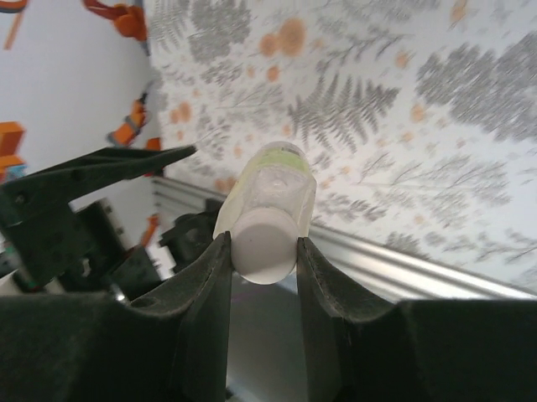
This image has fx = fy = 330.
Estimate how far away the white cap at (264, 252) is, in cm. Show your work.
Physical span ≈ 3.4 cm
Opposite edges: (264, 208), (264, 284)
Apparent span = 284 - 208 = 76 px
Depth = focal length × physical span / apparent span = 330 × 3.4 / 76 = 14.8 cm
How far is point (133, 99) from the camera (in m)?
0.728
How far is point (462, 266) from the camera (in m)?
0.360
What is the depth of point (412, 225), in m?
0.387
